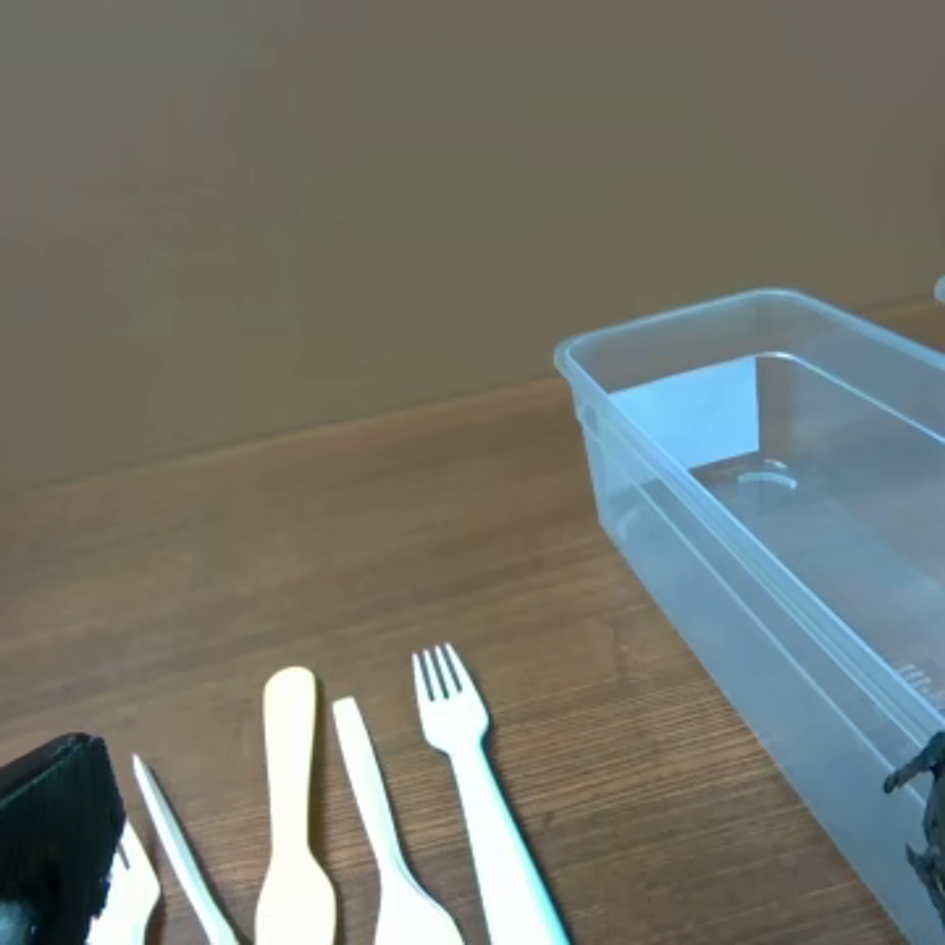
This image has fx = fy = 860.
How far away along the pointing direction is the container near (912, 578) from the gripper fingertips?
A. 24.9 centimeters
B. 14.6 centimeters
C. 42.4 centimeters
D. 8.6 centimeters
A. 24.9 centimeters
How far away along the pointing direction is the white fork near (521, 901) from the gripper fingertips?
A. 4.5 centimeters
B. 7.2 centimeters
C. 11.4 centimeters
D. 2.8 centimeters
C. 11.4 centimeters
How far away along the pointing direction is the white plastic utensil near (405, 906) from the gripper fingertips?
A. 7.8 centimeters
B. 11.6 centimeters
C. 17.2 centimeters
B. 11.6 centimeters
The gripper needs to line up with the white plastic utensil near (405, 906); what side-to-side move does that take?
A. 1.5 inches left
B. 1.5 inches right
A. 1.5 inches left
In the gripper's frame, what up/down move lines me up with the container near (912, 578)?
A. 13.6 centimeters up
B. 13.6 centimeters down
B. 13.6 centimeters down
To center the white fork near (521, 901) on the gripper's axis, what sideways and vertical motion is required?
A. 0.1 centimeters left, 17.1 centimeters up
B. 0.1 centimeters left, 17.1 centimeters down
B. 0.1 centimeters left, 17.1 centimeters down
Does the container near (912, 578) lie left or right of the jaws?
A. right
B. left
A. right
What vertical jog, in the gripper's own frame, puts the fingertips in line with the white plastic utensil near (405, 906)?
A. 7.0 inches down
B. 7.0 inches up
A. 7.0 inches down
